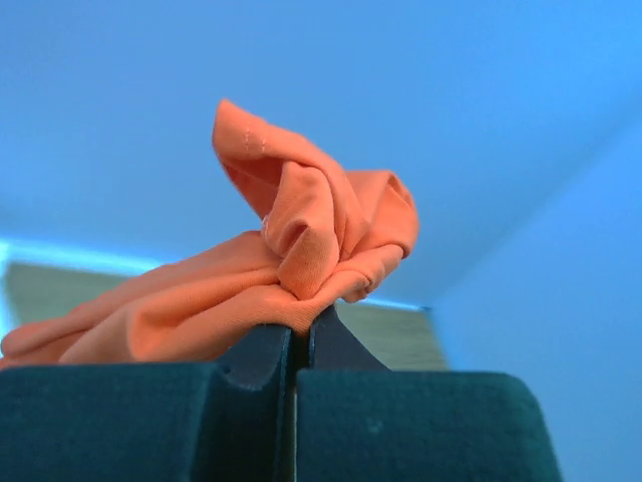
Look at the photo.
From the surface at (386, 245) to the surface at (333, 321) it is 5cm.
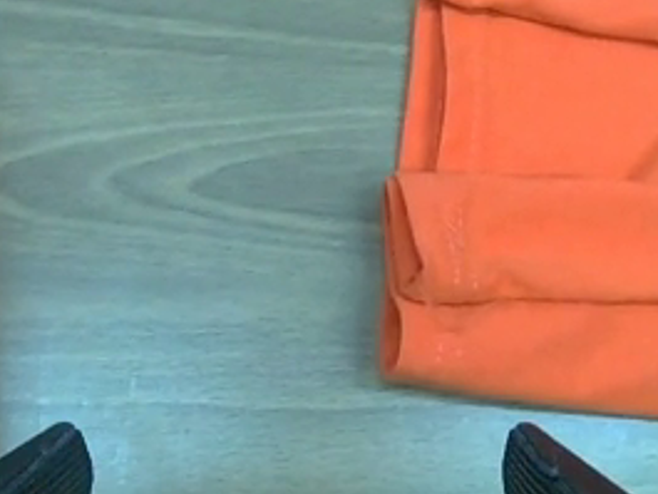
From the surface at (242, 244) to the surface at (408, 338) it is 6cm.
